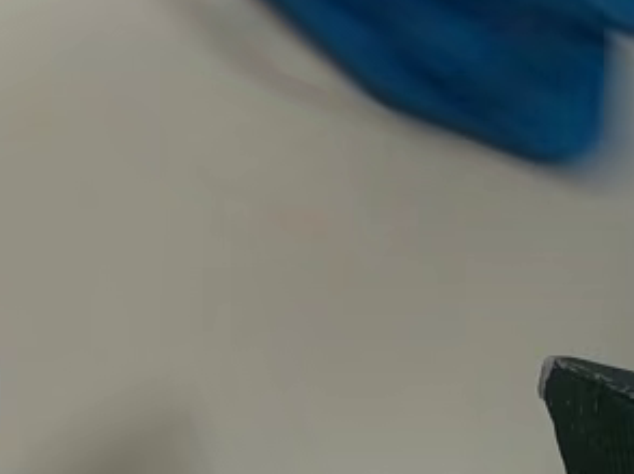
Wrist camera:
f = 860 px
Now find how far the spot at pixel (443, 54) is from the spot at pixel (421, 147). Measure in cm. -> That's roughly 2.8 cm.
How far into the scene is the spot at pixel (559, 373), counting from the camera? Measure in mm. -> Roughly 102 mm.
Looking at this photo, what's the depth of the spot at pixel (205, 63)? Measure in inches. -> Maybe 8.7 in.
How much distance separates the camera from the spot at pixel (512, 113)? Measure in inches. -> About 9.2 in.
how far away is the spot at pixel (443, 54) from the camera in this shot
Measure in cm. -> That's 23.6 cm.
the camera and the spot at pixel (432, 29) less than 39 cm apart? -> yes
